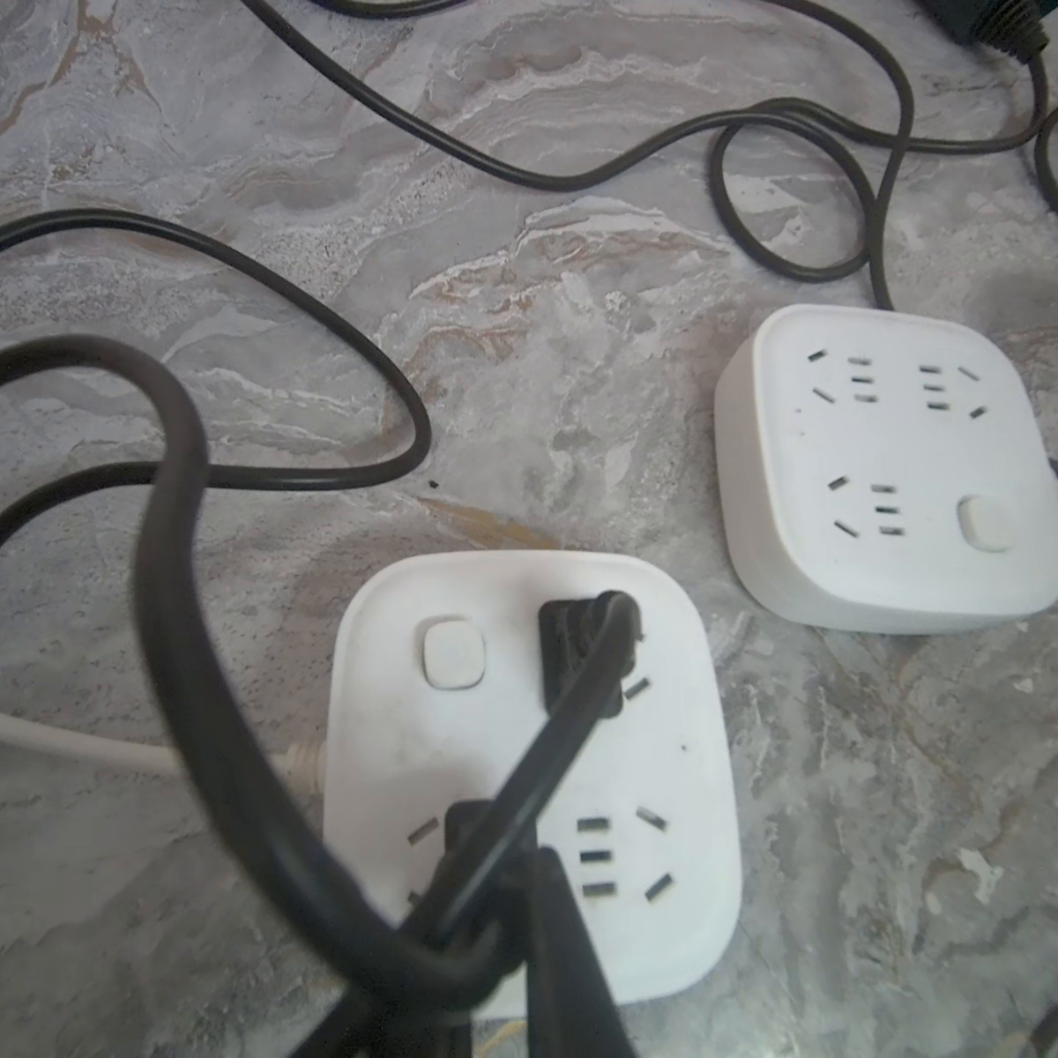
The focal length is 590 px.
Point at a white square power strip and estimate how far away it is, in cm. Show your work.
Location: (887, 479)
Endpoints: (719, 483), (1044, 451)
Size in pixels = √((1044 - 719)² + (483 - 451)²) = 327 px
Physical size ≈ 10.0 cm
Depth = focal length × physical size / size in pixels = 590 × 10.0 / 327 = 18.0 cm
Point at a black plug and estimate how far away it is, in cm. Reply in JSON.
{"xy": [569, 619], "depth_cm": 13.5}
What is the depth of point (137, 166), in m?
0.213
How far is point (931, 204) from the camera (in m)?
0.257
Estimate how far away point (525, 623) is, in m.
0.143
